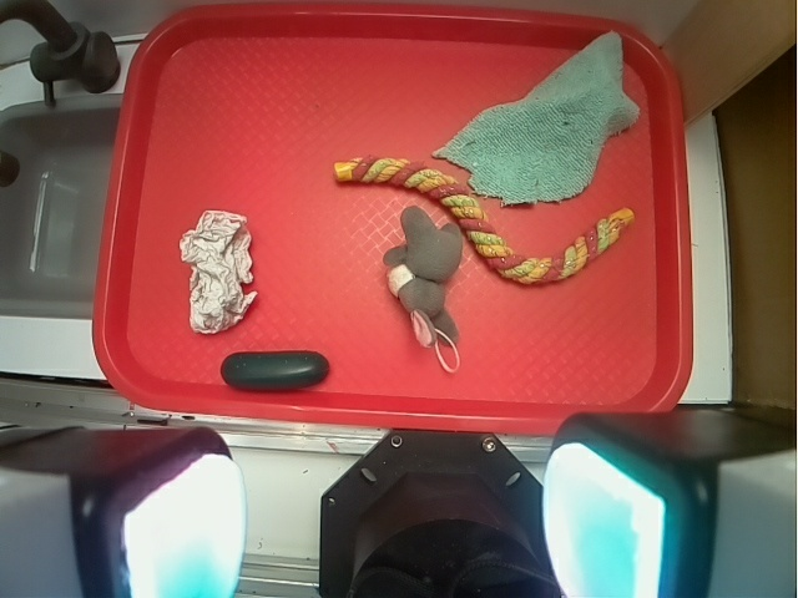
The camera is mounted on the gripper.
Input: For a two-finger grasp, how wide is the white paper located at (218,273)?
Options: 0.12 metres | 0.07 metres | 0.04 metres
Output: 0.04 metres
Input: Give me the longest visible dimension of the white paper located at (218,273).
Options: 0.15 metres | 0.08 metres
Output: 0.08 metres
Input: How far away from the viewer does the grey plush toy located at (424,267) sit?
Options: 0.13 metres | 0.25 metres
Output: 0.25 metres
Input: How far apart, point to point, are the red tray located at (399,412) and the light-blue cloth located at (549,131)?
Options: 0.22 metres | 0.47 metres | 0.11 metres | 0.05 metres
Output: 0.22 metres
